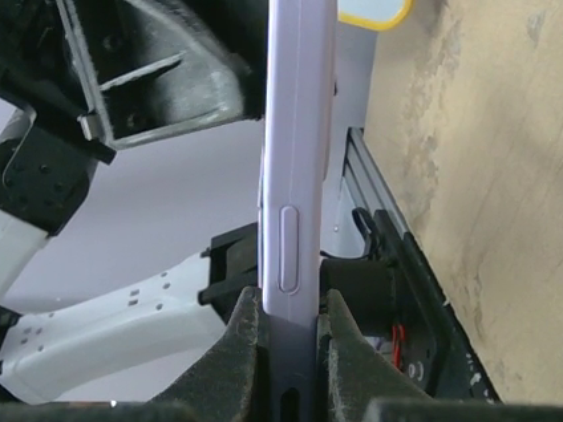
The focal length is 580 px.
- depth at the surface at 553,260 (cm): 26
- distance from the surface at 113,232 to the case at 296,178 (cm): 69
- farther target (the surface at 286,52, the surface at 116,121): surface at 116,121
